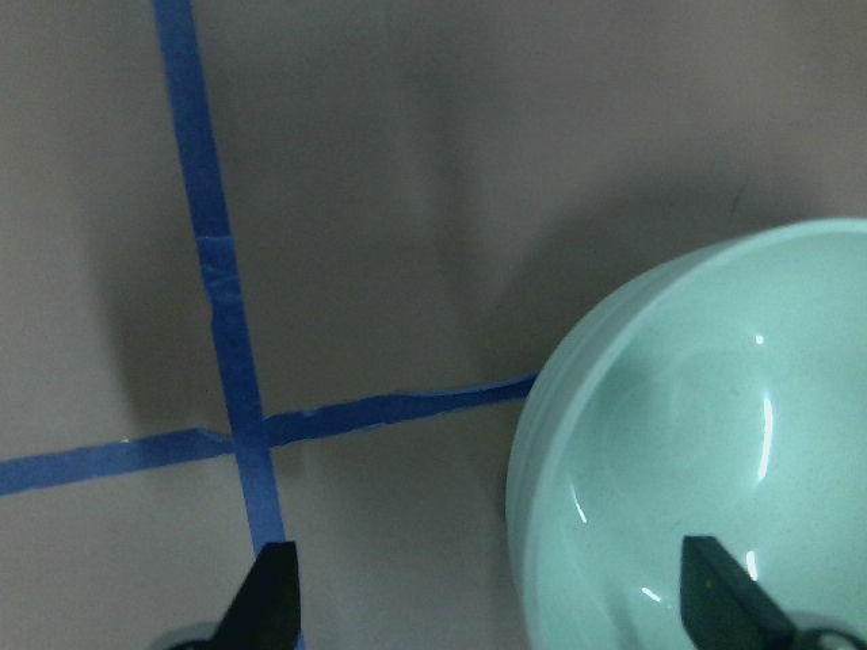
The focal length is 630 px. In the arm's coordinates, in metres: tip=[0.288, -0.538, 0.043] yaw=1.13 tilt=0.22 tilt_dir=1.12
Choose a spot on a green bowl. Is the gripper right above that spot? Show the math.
Green bowl: at (699, 409)
Spot straight below the gripper: (448, 493)
Gap right in the image ≈ 0.086 m
Gap up in the image ≈ 0.022 m
Image right, in the arm's axes = (cos(yaw), sin(yaw)) = (cos(1.13), sin(1.13)) = (0.427, 0.904)
Image up, in the arm's axes = (-sin(yaw), cos(yaw)) = (-0.904, 0.427)
Move = gap right × image right + gap up × image up = 0.086 × (0.427, 0.904) + 0.022 × (-0.904, 0.427) = (0.017, 0.087) m
New position = tip + move = (0.288, -0.538) + (0.017, 0.087) = (0.305, -0.451) m
Length of the move = √(0.017² + 0.087²) = 0.089 m
Lined up (within 0.02 m)? 0.089 ≥ 0.02, so no
